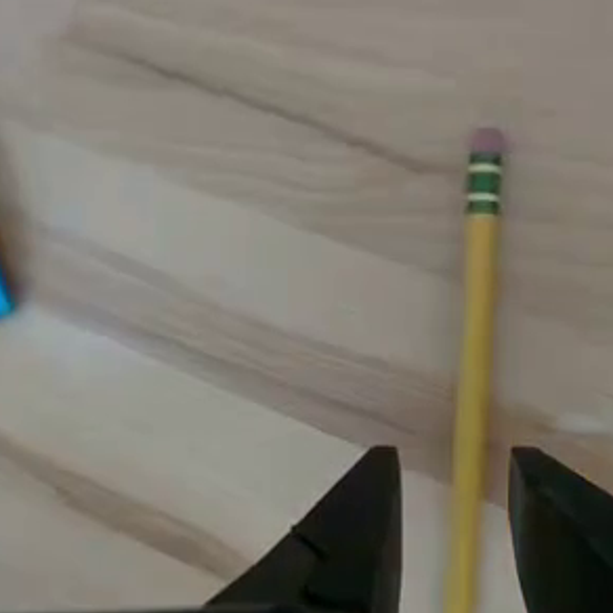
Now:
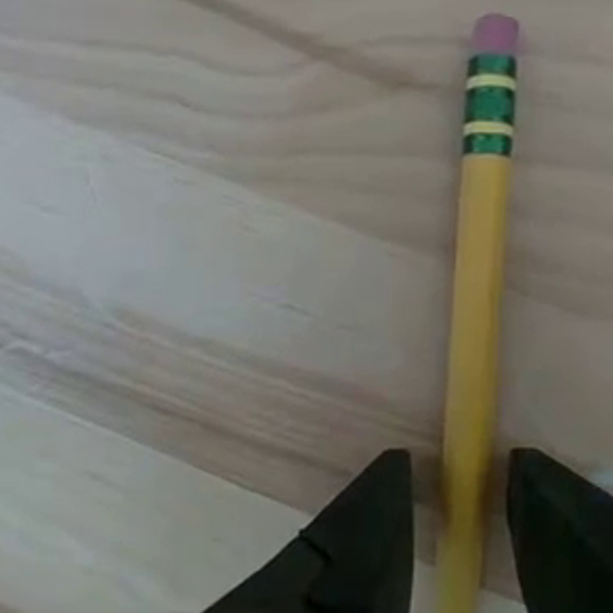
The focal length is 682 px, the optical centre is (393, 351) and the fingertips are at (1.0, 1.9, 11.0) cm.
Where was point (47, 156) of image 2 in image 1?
[197, 219]
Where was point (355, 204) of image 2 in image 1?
[396, 245]
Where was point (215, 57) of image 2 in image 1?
[307, 157]
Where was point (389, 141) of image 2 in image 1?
[418, 205]
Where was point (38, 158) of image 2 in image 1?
[192, 221]
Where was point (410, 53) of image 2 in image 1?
[432, 150]
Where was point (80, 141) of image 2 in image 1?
[217, 207]
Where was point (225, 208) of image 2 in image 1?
[308, 248]
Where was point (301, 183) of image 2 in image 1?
[360, 232]
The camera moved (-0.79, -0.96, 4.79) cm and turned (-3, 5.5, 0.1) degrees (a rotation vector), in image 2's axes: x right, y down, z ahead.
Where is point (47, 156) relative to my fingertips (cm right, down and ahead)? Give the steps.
Same point in image 1: (197, 219)
Lens distortion: small
Corrected for the turn = (197, 219) rotated by (3, -5.5, -0.1) degrees = (121, 177)
Shift in x = 121 - 47 = 74 px
Pixels from centre = 121 - 393 = -272 px
Depth = (focal length * move right - pixels from centre * move ahead) / shift = (682 * (-0.79) - (-272) * 4.79) / 74 = (-538.78 - (-1302.88)) / 74 = 764.1 / 74 = 10.3 cm
Right of the camera = (x - centre x) * depth / focal length = (47 - 393) * 10.3 / 682 = -5.2 cm
Down from the camera = (y - centre y) * depth / focal length = (156 - 351) * 10.3 / 682 = -2.9 cm
From the fingertips = (right, down, depth) - fingertips = (-5.2, -2.9, 10.3) - (1.0, 1.9, 11.0) = (-6.2, -4.8, -0.7) cm
Would the fingertips close on that exact spot? no
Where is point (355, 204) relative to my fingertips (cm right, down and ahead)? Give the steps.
Same point in image 1: (396, 245)
Lens distortion: small
Corrected for the turn = (396, 245) rotated by (3, -5.5, -0.1) degrees = (330, 208)
Shift in x = 330 - 355 = -25 px
Pixels from centre = 330 - 393 = -63 px
Depth = (focal length * move right - pixels from centre * move ahead) / shift = (682 * (-0.79) - (-63) * 4.79) / (-25) = (-538.78 - (-301.77)) / (-25) = -237.01 / (-25) = 9.5 cm
Right of the camera = (x - centre x) * depth / focal length = (355 - 393) * 9.5 / 682 = -0.5 cm
Down from the camera = (y - centre y) * depth / focal length = (204 - 351) * 9.5 / 682 = -2.0 cm
From the fingertips = (right, down, depth) - fingertips = (-0.5, -2.0, 9.5) - (1.0, 1.9, 11.0) = (-1.5, -3.9, -1.5) cm
Would the fingertips close on that exact spot? no
